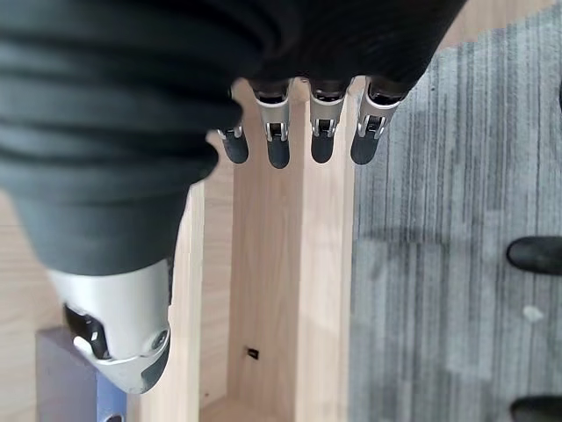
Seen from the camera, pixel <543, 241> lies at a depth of 0.48 m.
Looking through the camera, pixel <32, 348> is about 0.46 m away.
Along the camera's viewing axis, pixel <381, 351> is 0.63 m out.
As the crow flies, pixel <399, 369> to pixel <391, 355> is 0.03 m.
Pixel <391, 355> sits 0.62 m from the camera.
